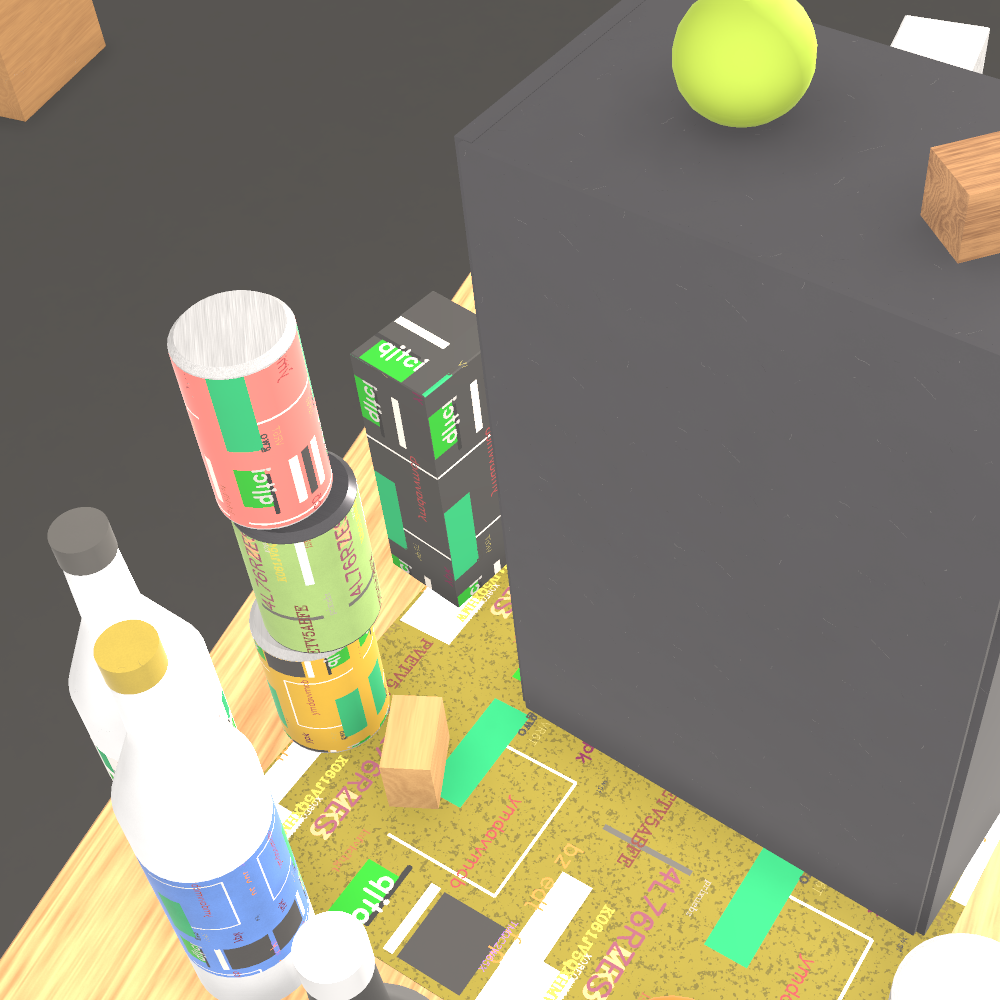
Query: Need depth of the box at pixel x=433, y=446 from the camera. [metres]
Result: 0.959 meters
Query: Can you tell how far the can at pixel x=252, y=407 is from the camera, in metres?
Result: 0.774 meters
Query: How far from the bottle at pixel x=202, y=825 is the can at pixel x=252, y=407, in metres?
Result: 0.208 meters
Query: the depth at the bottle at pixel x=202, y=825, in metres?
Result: 0.754 meters
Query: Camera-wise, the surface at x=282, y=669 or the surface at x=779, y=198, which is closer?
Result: the surface at x=779, y=198
